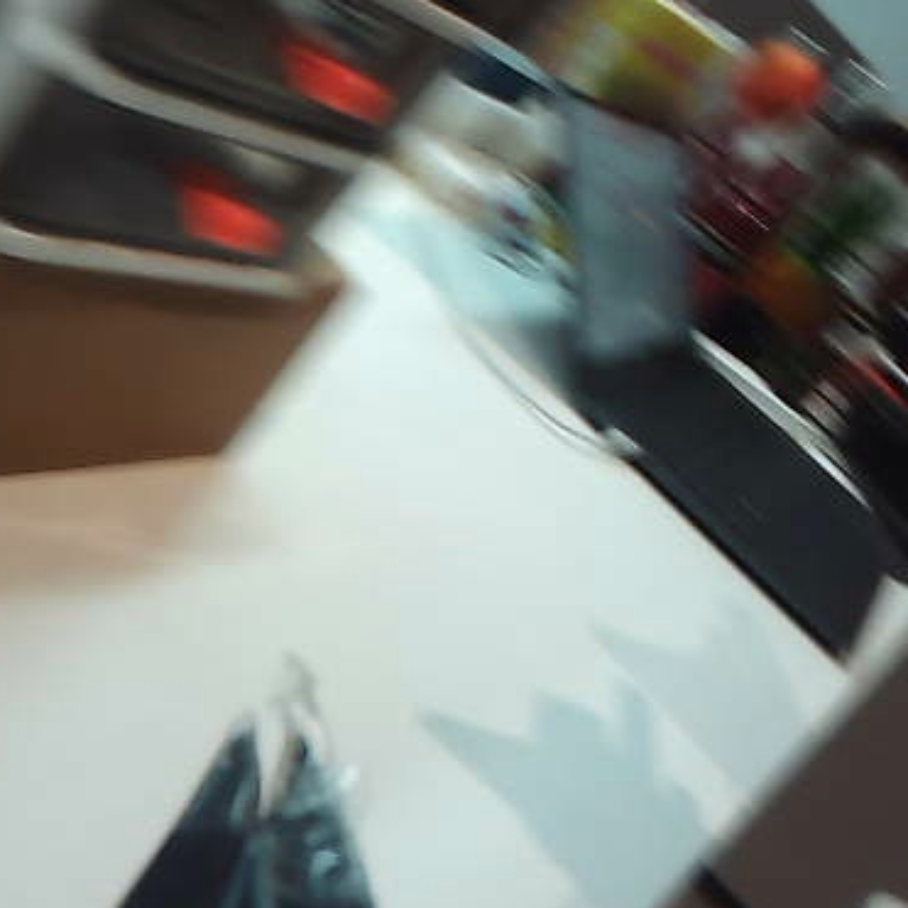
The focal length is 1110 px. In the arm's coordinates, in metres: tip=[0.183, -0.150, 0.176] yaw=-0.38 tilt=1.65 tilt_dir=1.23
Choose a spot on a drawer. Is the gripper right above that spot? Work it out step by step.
Drawer: at (192, 37)
Going straight down, the gripper lands: below the picture
Gap right in the picture: about -0.049 m
Gap up in the picture: about 0.213 m
Picture right, in the arm's axes = (cos(yaw), sin(yaw)) = (cos(-0.38), sin(-0.38)) = (0.929, -0.371)
Picture up, in the arm's axes = (-sin(yaw), cos(yaw)) = (0.371, 0.929)
Move = gap right * picture right + gap up * picture up = -0.049 * (0.929, -0.371) + 0.213 * (0.371, 0.929) = (0.034, 0.216) m
New position = tip + move = (0.183, -0.150) + (0.034, 0.216) = (0.217, 0.066) m
Length of the move = sqrt(0.034^2 + 0.216^2) = 0.219 m
Lined up (within 0.02 m)? 0.219 >= 0.02, so no
